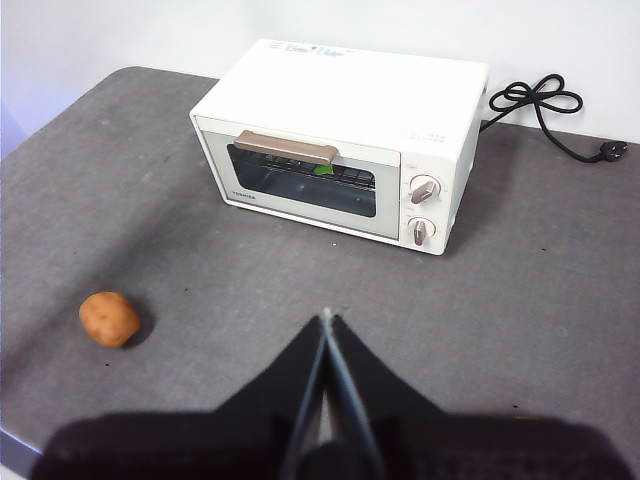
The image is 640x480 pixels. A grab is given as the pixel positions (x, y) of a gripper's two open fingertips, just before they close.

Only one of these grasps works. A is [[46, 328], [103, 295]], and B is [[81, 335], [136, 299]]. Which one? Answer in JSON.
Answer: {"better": "B", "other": "misses"}

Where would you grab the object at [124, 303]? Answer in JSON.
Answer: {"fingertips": [[85, 343], [138, 302]]}

